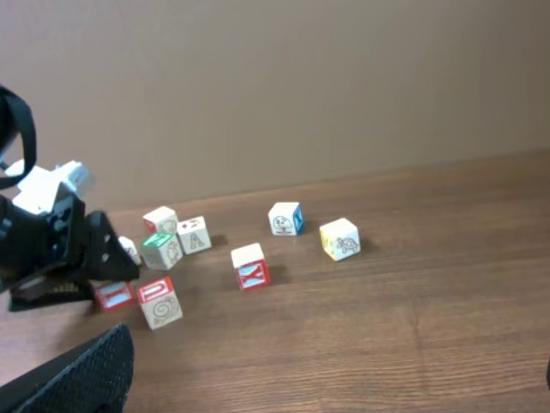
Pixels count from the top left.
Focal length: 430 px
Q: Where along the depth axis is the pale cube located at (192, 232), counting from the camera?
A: Approximately 49.6 centimetres
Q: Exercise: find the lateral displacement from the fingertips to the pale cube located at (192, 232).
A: 17.3 centimetres left
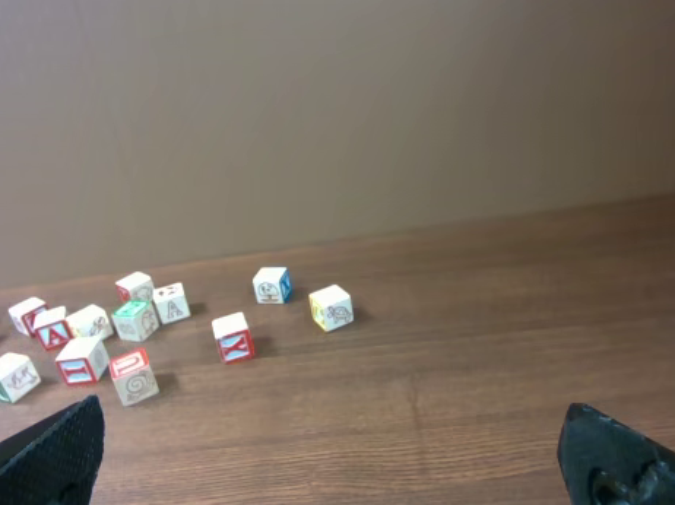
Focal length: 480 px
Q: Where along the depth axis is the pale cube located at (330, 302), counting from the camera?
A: Approximately 45.0 centimetres
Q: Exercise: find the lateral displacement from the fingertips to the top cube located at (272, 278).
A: 6.6 centimetres left
